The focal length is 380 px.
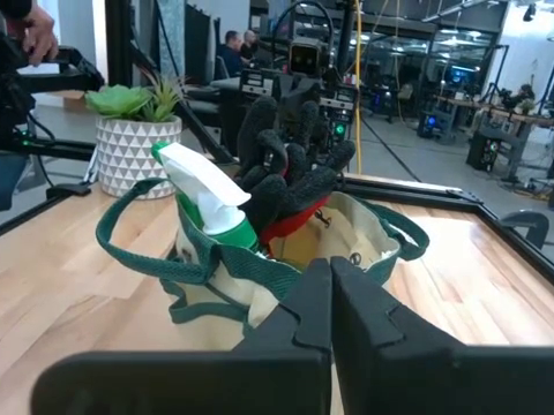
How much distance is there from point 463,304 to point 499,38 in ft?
19.225

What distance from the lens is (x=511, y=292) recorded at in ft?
1.540

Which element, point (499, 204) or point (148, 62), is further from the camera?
point (499, 204)

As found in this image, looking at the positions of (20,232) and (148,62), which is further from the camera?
(148,62)

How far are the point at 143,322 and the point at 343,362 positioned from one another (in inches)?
12.06

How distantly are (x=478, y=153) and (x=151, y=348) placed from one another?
5.951 m

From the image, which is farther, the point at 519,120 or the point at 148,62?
the point at 519,120

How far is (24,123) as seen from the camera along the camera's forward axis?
0.785m

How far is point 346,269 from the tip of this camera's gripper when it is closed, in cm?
1.5

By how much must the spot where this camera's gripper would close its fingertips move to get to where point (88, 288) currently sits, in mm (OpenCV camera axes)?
(-207, 64, 277)

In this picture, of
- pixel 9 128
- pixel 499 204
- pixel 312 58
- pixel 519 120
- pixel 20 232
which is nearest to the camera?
pixel 20 232

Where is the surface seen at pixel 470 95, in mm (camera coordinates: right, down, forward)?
(2855, -1662, 5367)

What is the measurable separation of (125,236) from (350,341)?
0.469m

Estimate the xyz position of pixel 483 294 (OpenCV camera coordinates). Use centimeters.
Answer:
(26.0, 11.0, 45.6)

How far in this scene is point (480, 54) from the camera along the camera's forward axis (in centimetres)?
516.2

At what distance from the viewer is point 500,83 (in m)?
5.069

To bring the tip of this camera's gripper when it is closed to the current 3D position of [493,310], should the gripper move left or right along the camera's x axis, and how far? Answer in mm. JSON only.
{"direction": "right", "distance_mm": 240}

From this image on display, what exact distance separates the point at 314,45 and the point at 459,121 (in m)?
6.590

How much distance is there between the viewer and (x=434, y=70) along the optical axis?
552.4 centimetres

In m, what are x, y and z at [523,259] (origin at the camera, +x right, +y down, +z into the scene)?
(0.389, 0.083, 0.567)

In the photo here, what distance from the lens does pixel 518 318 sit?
1.365 feet

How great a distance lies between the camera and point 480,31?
5.067 meters

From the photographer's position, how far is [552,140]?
4773mm

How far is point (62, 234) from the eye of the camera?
1.588 ft

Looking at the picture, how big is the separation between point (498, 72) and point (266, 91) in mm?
5667

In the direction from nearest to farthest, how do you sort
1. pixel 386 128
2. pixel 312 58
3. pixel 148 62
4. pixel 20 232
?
pixel 20 232 < pixel 312 58 < pixel 148 62 < pixel 386 128

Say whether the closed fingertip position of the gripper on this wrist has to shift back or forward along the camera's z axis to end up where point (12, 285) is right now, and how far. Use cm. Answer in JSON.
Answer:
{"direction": "forward", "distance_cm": 26.9}
